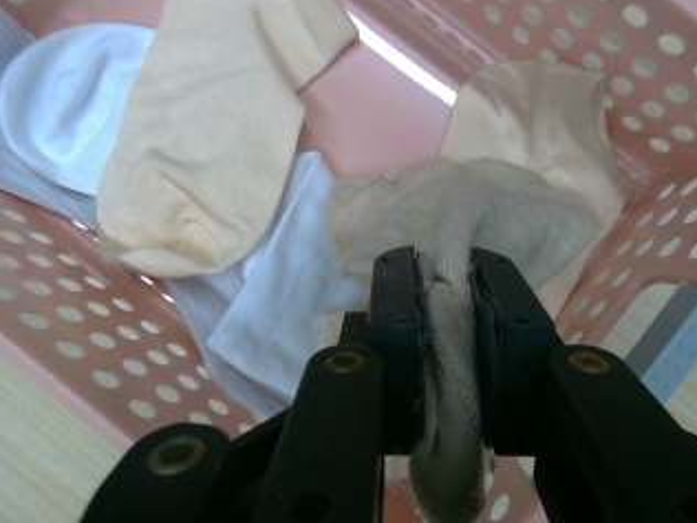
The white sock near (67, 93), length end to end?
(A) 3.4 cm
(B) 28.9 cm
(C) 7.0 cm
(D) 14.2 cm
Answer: (C) 7.0 cm
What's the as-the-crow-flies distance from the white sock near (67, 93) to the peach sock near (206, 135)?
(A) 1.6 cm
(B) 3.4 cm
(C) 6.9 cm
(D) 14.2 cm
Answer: (C) 6.9 cm
